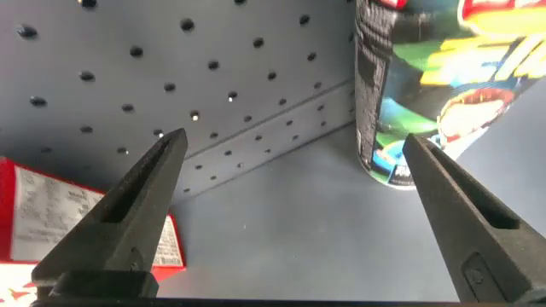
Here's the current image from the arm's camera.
Does the red-and-white box at (49, 215) or the surface at (166, 284) sit farther from the camera?

the surface at (166, 284)

I need to know: is the surface at (52, 16) nearer the camera than the surface at (245, 179) is?

yes

I'd like the distance from the camera to the surface at (139, 143).

0.164 m

How much distance separates the camera from the surface at (332, 144)?

0.226 m

Which one's further back, the surface at (217, 194) or the surface at (183, 72)?

the surface at (217, 194)

